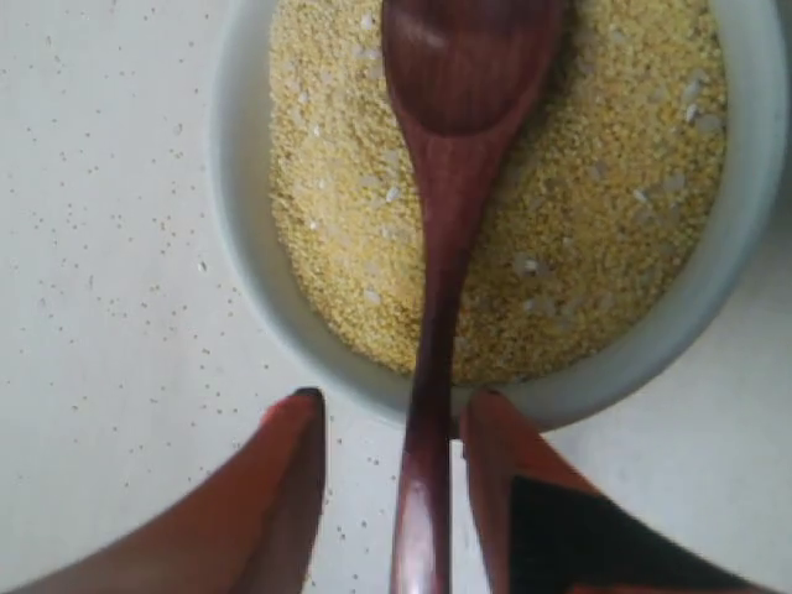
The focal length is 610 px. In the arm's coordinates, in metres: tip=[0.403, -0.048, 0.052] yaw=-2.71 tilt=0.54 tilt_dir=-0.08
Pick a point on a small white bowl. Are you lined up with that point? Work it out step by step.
Small white bowl: pixel (249, 260)
Going straight down, the gripper lands at: (413, 423)
Gap right in the image ≈ -0.053 m
Gap up in the image ≈ 0.031 m
Image right, in the arm's axes = (cos(yaw), sin(yaw)) = (cos(-2.71), sin(-2.71)) = (-0.908, -0.418)
Image up, in the arm's axes = (-sin(yaw), cos(yaw)) = (0.418, -0.908)
Move = gap right × image right + gap up × image up = -0.053 × (-0.908, -0.418) + 0.031 × (0.418, -0.908) = (0.061, -0.006) m
Target = tip + move = (0.403, -0.048) + (0.061, -0.006) = (0.464, -0.054) m
Length of the move = √(0.061² + (-0.006)²) = 0.061 m
Lined up (within 0.02 m)? 0.061 ≥ 0.02, so no
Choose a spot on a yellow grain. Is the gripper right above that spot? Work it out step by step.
Yellow grain: pixel (606, 223)
Going straight down, the gripper lands at: (413, 423)
Gap right in the image ≈ 0.033 m
Gap up in the image ≈ 0.041 m
Image right, in the arm's axes = (cos(yaw), sin(yaw)) = (cos(-2.71), sin(-2.71)) = (-0.908, -0.418)
Image up, in the arm's axes = (-sin(yaw), cos(yaw)) = (0.418, -0.908)
Move = gap right × image right + gap up × image up = 0.033 × (-0.908, -0.418) + 0.041 × (0.418, -0.908) = (-0.013, -0.051) m
Target = tip + move = (0.403, -0.048) + (-0.013, -0.051) = (0.390, -0.099) m
Length of the move = √((-0.013)² + (-0.051)²) = 0.053 m
Lined up (within 0.02 m)? 0.053 ≥ 0.02, so no
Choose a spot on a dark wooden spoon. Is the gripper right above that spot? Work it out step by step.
Dark wooden spoon: pixel (452, 186)
Going straight down, the gripper lands at: (413, 423)
Gap right in the image ≈ 0.004 m
Gap up in the image ≈ 0.049 m
Image right, in the arm's axes = (cos(yaw), sin(yaw)) = (cos(-2.71), sin(-2.71)) = (-0.908, -0.418)
Image up, in the arm's axes = (-sin(yaw), cos(yaw)) = (0.418, -0.908)
Move = gap right × image right + gap up × image up = 0.004 × (-0.908, -0.418) + 0.049 × (0.418, -0.908) = (0.017, -0.046) m
Target = tip + move = (0.403, -0.048) + (0.017, -0.046) = (0.420, -0.094) m
Length of the move = √(0.017² + (-0.046)²) = 0.049 m
Lined up (within 0.02 m)? 0.049 ≥ 0.02, so no
